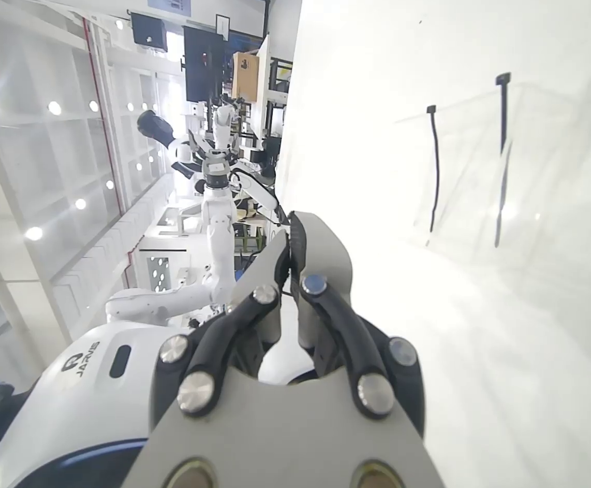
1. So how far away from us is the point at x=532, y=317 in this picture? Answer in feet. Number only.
0.4
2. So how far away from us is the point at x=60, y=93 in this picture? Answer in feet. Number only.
11.4
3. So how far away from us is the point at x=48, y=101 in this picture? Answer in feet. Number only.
10.9
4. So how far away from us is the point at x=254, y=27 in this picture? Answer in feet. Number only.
12.6
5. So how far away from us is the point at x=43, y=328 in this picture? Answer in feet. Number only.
11.6
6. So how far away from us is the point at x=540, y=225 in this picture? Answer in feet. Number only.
0.4
